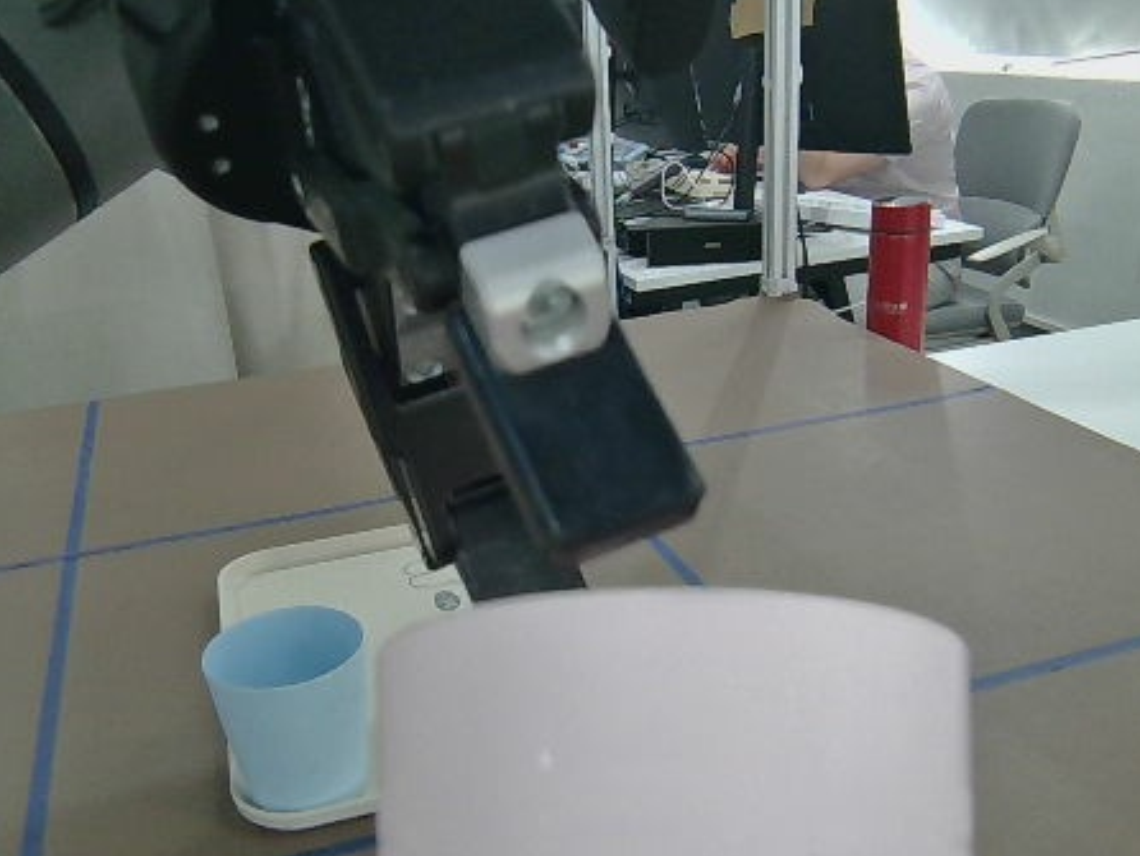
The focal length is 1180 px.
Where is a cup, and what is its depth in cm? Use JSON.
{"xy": [318, 729], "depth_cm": 54.8}
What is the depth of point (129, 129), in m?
0.324
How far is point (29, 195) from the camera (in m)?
0.315
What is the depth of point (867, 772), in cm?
11.0
